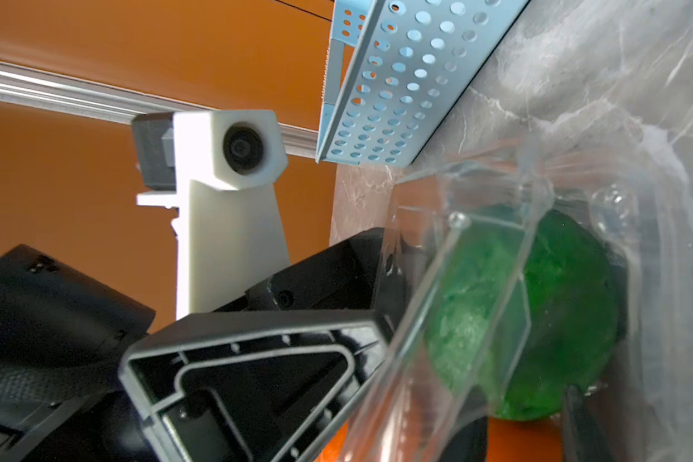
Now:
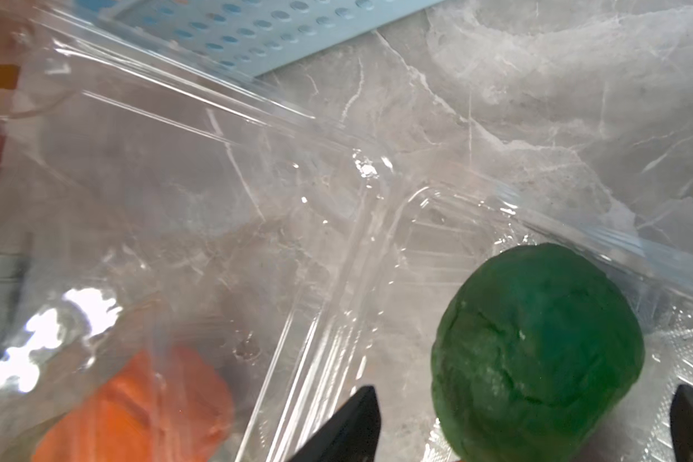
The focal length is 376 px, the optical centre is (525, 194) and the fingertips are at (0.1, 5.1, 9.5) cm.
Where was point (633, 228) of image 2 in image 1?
[667, 145]
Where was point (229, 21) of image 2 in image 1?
[376, 127]
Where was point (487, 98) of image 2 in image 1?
[537, 93]
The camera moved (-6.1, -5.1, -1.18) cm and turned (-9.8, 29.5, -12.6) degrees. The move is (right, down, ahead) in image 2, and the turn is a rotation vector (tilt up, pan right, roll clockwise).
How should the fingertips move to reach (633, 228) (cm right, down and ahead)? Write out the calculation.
Same point in image 1: (667, 145)
Lens distortion: small
With the camera's turn undone = (667, 145) rotated by (9.8, -29.5, 12.6) degrees = (483, 92)
Parallax in x = 483 - 633 = -150 px
Pixels from centre = 483 - 525 = -42 px
Depth = (focal length * move right - pixels from centre * move ahead) / parallax = (376 * (-6.1) - (-42) * (-1.18)) / (-150) = (-2293.6 - 49.56) / (-150) = -2343.16 / (-150) = 15.6 cm
Right of the camera = (x - centre x) * depth / focal length = (633 - 525) * 15.6 / 376 = 4.5 cm
Down from the camera = (y - centre y) * depth / focal length = (228 - 194) * 15.6 / 376 = 1.4 cm
From the fingertips = (right, down, depth) - fingertips = (4.5, 1.4, 15.6) - (0.1, 5.1, 9.5) = (4.4, -3.7, 6.1) cm
Between the fingers? no
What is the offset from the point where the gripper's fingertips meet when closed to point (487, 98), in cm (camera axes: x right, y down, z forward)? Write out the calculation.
Same point in image 1: (537, 93)
Lens distortion: small
With the camera's turn undone = (537, 93) rotated by (9.8, -29.5, 12.6) degrees = (359, -15)
Parallax in x = 359 - 487 = -128 px
Pixels from centre = 359 - 525 = -166 px
Depth = (focal length * move right - pixels from centre * move ahead) / parallax = (376 * (-6.1) - (-166) * (-1.18)) / (-128) = (-2293.6 - 195.88) / (-128) = -2489.48 / (-128) = 19.4 cm
Right of the camera: about -2.0 cm
Down from the camera: about -4.6 cm
From the fingertips = (right, down, depth) - fingertips = (-2.0, -4.6, 19.4) - (0.1, 5.1, 9.5) = (-2.1, -9.7, 9.9) cm
Between the fingers? no
